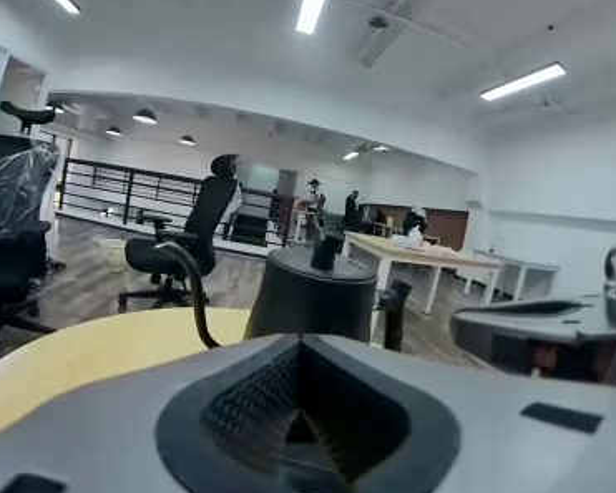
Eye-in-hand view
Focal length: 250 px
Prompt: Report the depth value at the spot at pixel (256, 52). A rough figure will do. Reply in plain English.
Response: Around 314 centimeters.

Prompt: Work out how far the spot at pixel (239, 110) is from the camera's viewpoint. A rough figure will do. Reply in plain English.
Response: It's roughly 331 centimeters from the lens.

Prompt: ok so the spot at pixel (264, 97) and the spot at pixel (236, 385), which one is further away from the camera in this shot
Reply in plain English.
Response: Probably the spot at pixel (264, 97).

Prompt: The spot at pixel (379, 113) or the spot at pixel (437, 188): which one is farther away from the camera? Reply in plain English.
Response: The spot at pixel (437, 188).

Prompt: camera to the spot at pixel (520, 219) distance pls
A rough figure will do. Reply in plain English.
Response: About 368 centimeters from the camera.

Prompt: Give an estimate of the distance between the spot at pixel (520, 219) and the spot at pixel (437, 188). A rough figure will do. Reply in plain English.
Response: 204 centimeters

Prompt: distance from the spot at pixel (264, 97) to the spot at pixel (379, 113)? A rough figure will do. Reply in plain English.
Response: They're about 189 centimeters apart.

